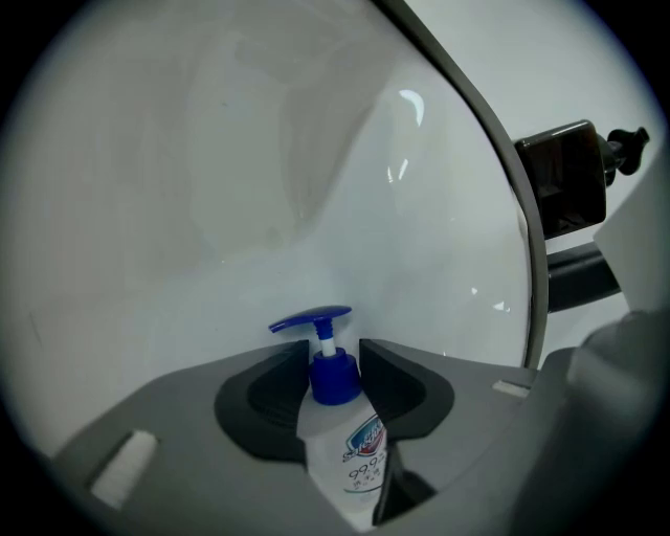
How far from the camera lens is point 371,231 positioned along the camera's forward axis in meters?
0.091

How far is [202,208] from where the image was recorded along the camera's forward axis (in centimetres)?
8.9

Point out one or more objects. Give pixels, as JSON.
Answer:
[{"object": "bottle", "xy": [350, 461]}]

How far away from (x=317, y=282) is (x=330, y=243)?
0.087ft

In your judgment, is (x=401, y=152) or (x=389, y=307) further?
(x=389, y=307)

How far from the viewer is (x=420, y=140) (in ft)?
0.223

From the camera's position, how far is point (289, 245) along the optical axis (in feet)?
0.333

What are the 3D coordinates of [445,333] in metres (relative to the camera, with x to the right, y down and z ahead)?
(0.071, 0.043, 0.086)

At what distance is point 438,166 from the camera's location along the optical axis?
6.9cm

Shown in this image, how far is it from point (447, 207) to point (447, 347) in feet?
0.291

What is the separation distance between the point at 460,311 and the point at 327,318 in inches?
3.22

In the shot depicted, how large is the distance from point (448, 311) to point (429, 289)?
19mm

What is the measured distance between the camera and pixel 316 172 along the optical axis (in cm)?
8.9

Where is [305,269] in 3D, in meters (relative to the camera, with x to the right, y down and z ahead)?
(-0.020, 0.001, 0.102)

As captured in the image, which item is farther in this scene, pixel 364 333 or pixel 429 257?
pixel 364 333

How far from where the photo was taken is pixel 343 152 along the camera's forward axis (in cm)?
8.4

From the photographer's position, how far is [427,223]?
0.078 m
